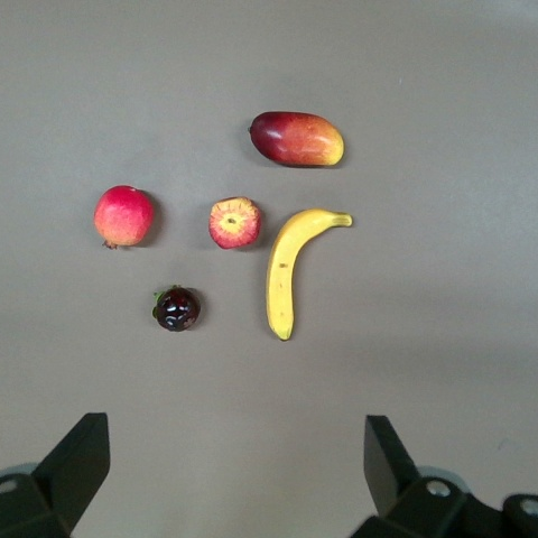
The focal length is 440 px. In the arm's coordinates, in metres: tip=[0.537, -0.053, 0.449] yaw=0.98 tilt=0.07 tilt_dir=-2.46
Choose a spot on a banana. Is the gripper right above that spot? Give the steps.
Banana: pixel (285, 270)
Where the gripper would land: (276, 299)
Gap right in the picture ≈ 0.012 m
Gap up in the picture ≈ 0.038 m
Picture right, in the arm's axes = (cos(yaw), sin(yaw)) = (cos(0.98), sin(0.98)) = (0.557, 0.830)
Picture up, in the arm's axes = (-sin(yaw), cos(yaw)) = (-0.830, 0.557)
Move = gap right × picture right + gap up × picture up = 0.012 × (0.557, 0.830) + 0.038 × (-0.830, 0.557) = (-0.025, 0.031) m
Goal = tip + move = (0.537, -0.053) + (-0.025, 0.031) = (0.512, -0.022) m
Distance to move = √((-0.025)² + 0.031²) = 0.040 m
Lined up (within 0.02 m)? 0.040 ≥ 0.02, so no
